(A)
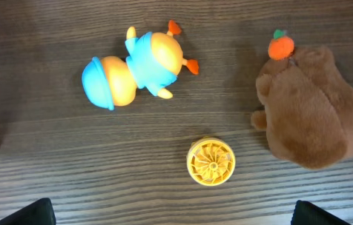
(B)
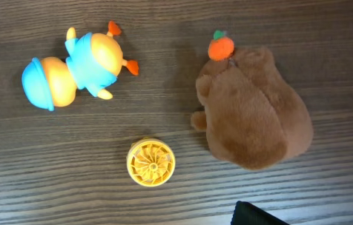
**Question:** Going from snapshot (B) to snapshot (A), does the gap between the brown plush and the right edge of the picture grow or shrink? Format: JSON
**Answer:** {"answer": "shrink"}

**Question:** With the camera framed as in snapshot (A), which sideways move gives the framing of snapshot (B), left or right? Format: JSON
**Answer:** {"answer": "right"}

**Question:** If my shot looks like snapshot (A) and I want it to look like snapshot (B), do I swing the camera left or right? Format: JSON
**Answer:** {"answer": "right"}

